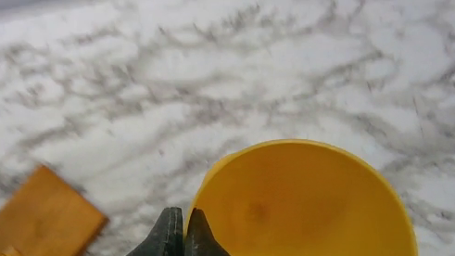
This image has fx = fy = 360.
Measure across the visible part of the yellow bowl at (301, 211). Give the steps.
Actual size ≈ 9.1 cm
Edge pixels: (197, 193), (414, 237)
Apparent size = √((414 − 197)² + (237 − 193)²) = 221 px
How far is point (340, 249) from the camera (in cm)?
17.2
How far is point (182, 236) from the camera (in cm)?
11.1
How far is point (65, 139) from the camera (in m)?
0.487
